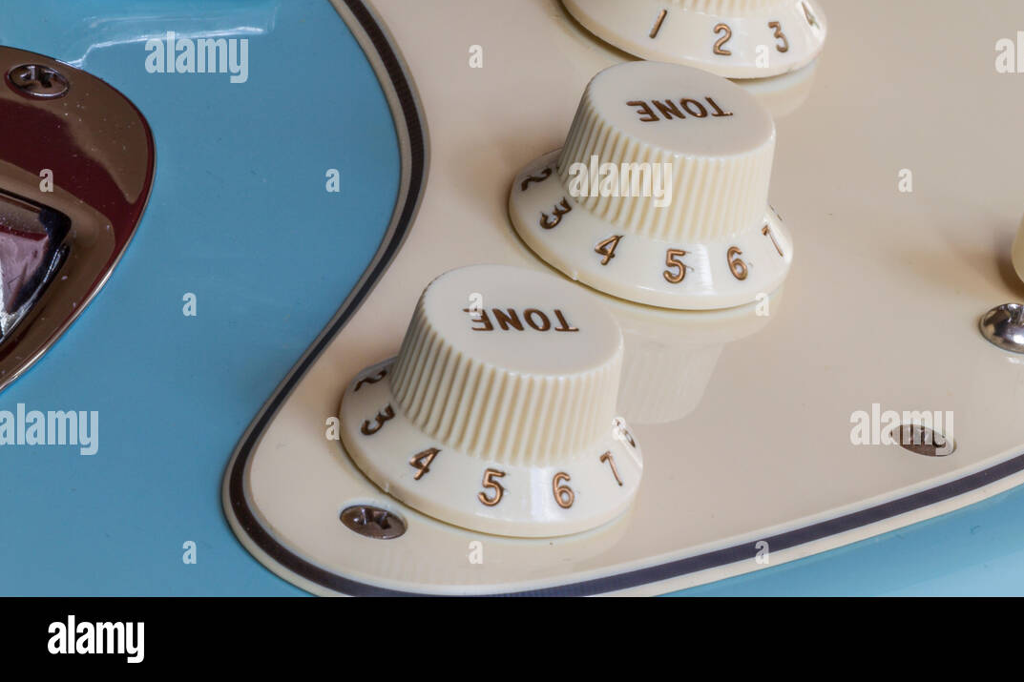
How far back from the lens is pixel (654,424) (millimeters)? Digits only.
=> 250
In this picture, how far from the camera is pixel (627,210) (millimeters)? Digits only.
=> 261
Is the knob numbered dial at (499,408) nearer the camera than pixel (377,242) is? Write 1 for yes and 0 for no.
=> 1
